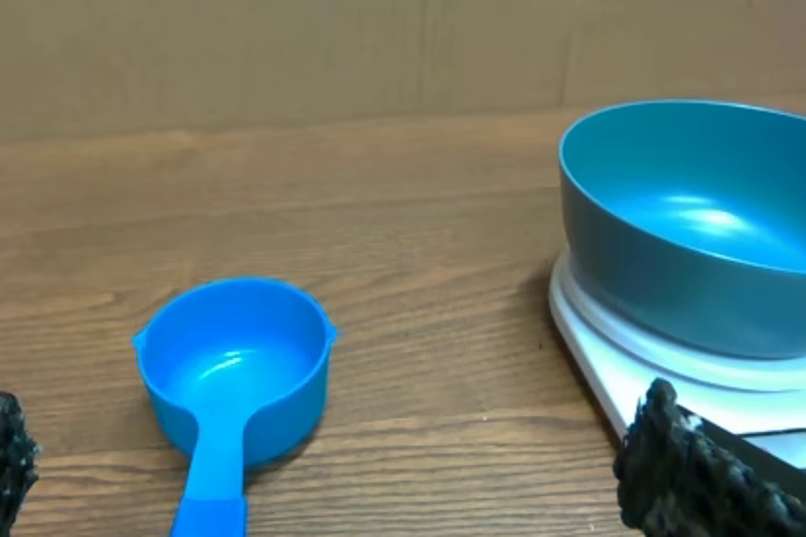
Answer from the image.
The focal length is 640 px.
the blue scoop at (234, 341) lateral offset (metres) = left 0.054
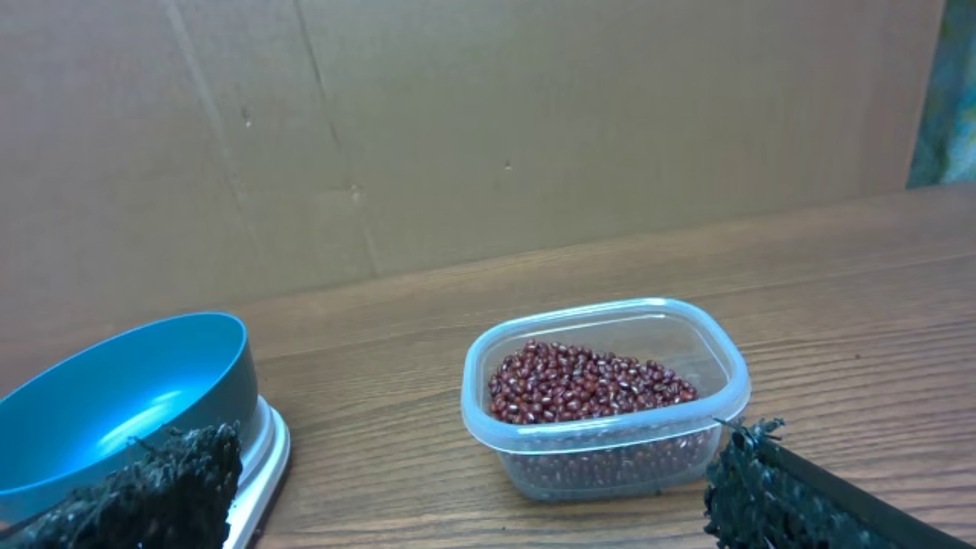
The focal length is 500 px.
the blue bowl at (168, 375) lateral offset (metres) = left 0.254
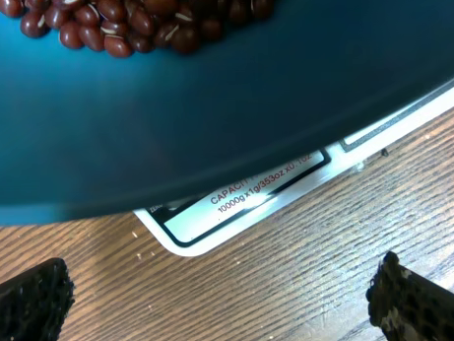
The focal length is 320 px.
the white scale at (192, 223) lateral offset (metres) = left 0.013
